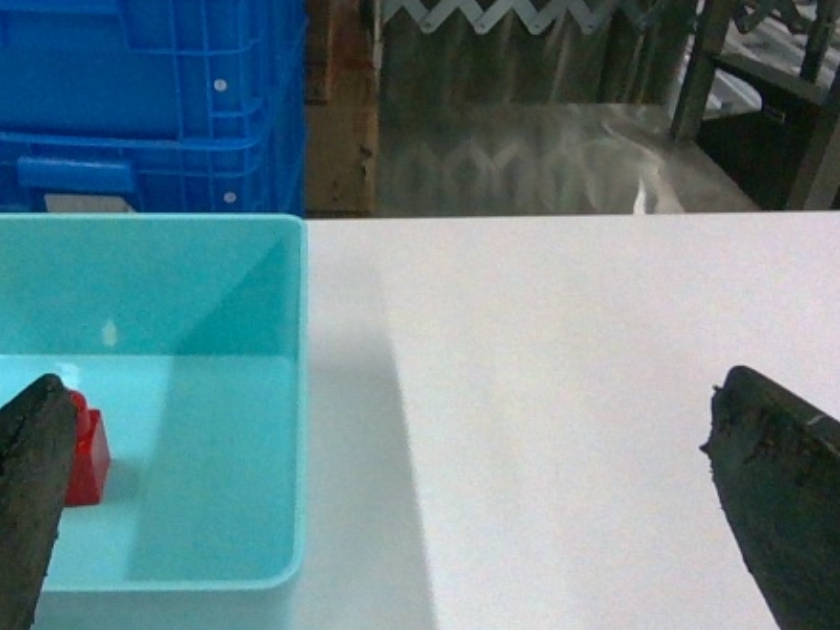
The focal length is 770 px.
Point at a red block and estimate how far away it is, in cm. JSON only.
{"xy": [90, 460], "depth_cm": 37.7}
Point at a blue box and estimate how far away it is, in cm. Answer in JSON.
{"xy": [134, 45], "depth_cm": 63.1}
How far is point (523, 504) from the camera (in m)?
0.401
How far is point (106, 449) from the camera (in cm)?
40.9
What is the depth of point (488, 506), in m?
0.401
